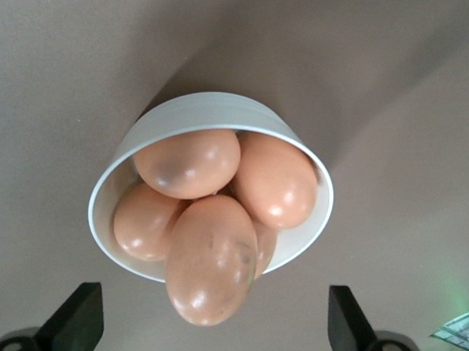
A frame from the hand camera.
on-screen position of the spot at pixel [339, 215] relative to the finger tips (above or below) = above
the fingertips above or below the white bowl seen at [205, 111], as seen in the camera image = below
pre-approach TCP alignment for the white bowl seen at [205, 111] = 0 inches left and 3 inches up
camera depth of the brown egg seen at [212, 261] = 7 inches
